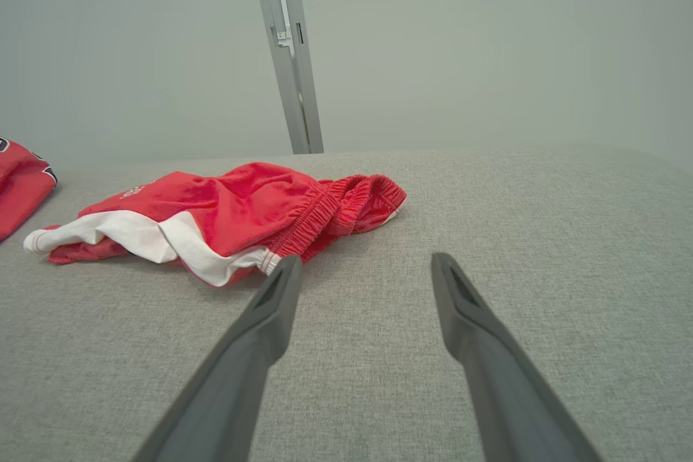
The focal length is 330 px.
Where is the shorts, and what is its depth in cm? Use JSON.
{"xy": [229, 206], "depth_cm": 23.9}
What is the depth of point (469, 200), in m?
0.31
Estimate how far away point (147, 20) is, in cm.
61.5
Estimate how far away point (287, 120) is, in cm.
72.3
